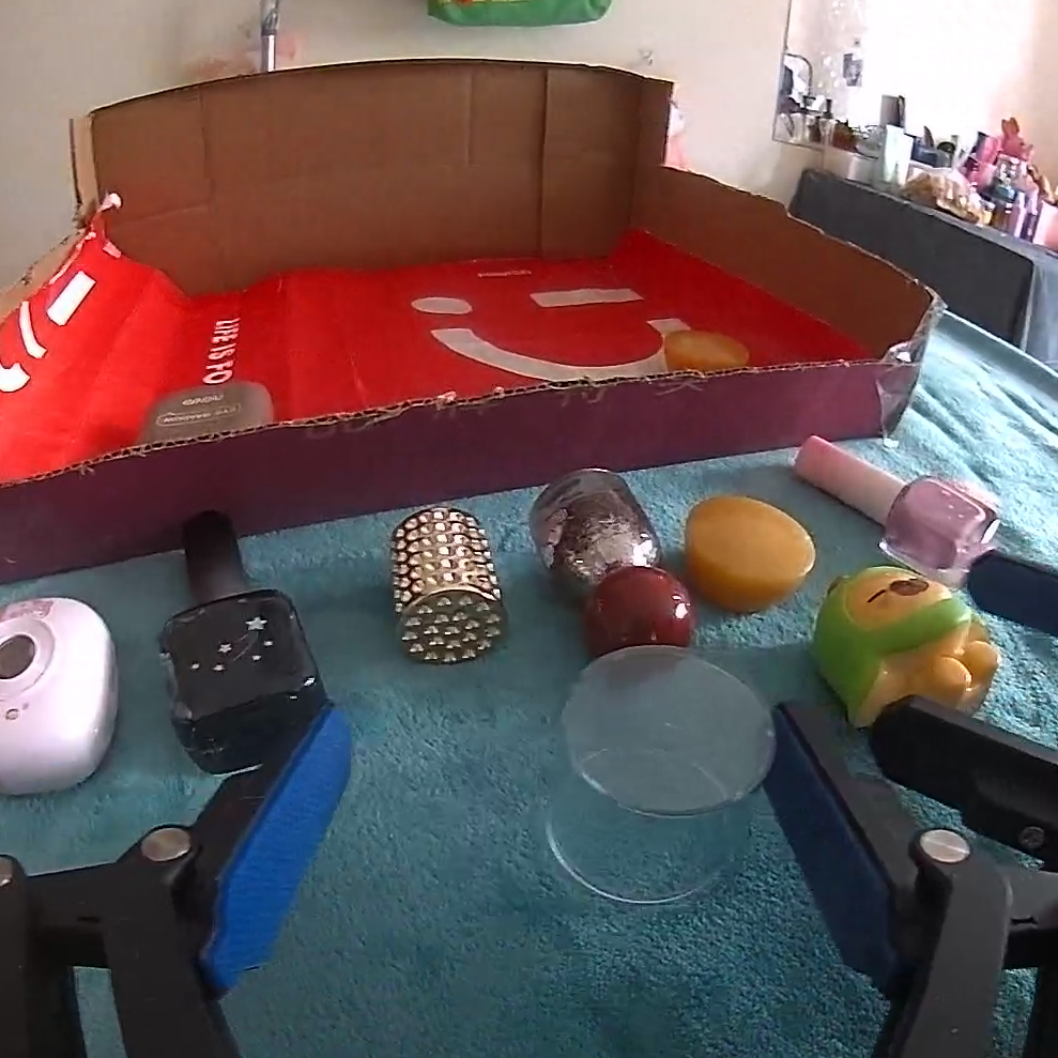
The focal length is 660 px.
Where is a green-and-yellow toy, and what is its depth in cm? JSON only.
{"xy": [891, 632], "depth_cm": 13.1}
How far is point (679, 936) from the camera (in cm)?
10.4
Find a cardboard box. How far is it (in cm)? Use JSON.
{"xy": [374, 165], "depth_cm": 34.5}
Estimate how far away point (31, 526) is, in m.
0.144
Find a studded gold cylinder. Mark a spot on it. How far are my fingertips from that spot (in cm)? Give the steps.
Where the fingertips would meet: at (549, 708), depth ≈ 13.1 cm
Studded gold cylinder: at (451, 618), depth ≈ 14.8 cm
Ahead = object depth − fingertip depth = 14.8 − 13.1 = 1.7 cm
Right of the fingertips ≈ -2.2 cm
Down from the fingertips ≈ -1.6 cm
Total distance = √(ahead² + right² + down²) = √(1.7² + (-2.2)² + (-1.6)²) = 3.2 cm
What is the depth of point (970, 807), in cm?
9.3
